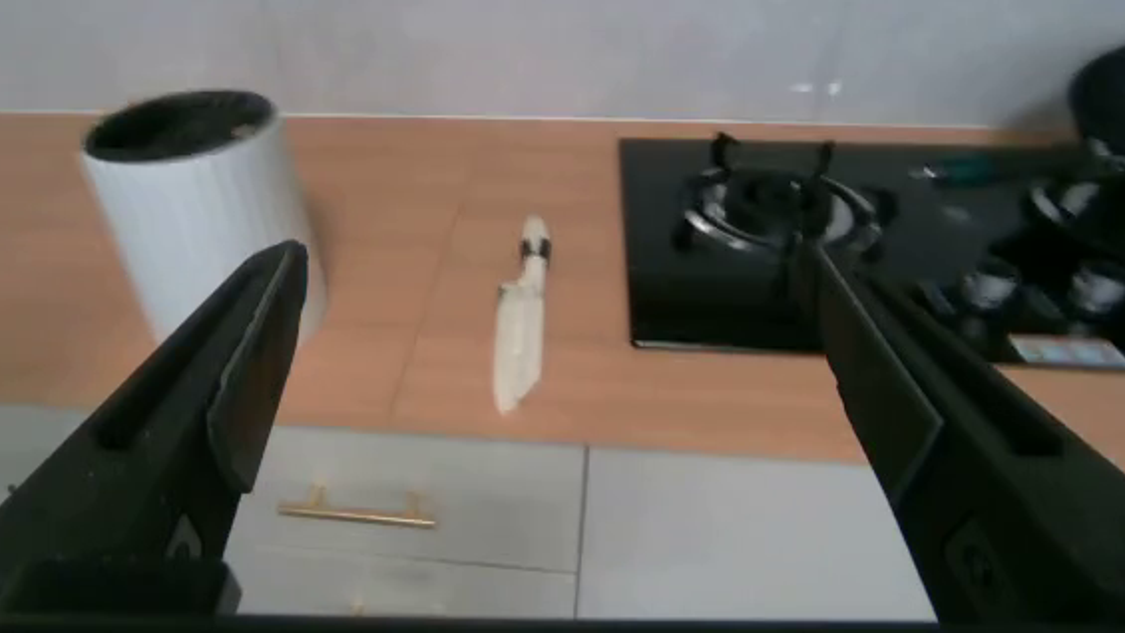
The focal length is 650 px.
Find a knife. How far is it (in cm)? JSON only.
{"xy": [518, 305], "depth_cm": 57.8}
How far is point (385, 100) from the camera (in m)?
0.969
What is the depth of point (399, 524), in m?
0.580
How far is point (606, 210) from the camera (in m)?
0.730
